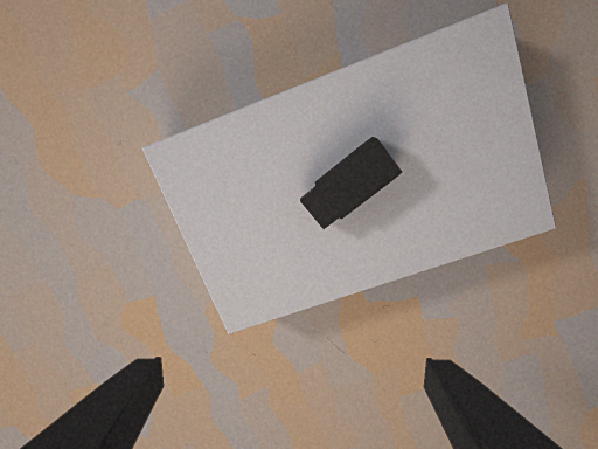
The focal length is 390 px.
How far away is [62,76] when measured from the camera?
9.84 inches

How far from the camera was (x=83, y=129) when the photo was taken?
258mm

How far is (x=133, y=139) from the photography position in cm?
25.9

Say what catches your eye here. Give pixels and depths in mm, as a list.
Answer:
- plug (350, 182): 200 mm
- box (412, 225): 225 mm

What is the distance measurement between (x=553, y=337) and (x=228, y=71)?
11.60 inches

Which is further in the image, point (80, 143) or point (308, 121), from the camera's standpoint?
point (80, 143)

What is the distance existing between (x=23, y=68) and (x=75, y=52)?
0.118ft

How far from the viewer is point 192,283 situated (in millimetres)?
285

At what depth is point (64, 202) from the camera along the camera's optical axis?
272mm

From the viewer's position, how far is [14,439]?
0.327 m

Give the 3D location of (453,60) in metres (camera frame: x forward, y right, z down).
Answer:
(0.201, 0.079, -0.084)

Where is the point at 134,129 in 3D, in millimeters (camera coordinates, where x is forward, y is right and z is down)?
(257, -108, -63)

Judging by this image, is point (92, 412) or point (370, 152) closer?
point (92, 412)

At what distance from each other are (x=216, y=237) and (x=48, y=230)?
138 mm

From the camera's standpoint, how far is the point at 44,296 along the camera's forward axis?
0.292 m

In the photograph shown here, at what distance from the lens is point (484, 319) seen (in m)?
0.285

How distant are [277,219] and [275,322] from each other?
0.100 metres
